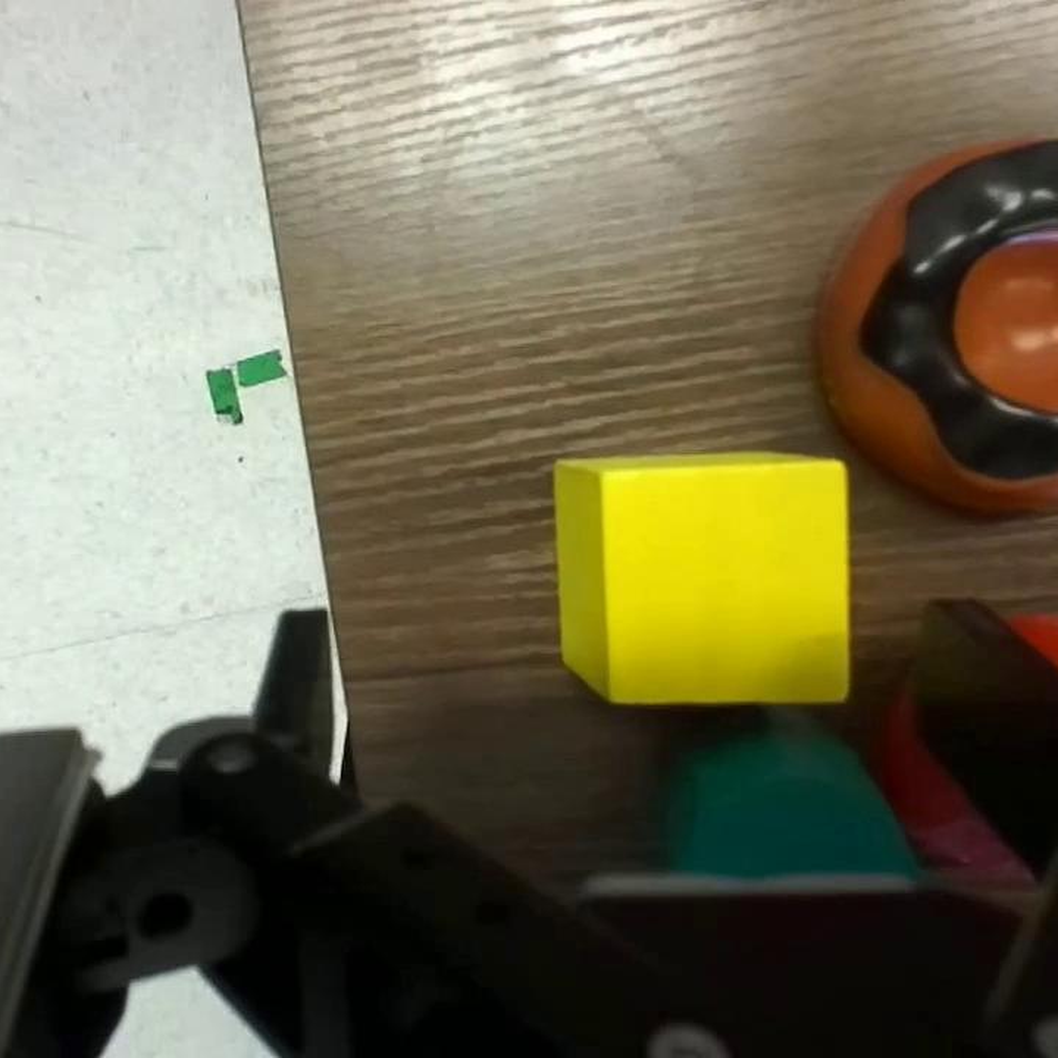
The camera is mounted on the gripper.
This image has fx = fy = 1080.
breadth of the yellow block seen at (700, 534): 5.0 cm
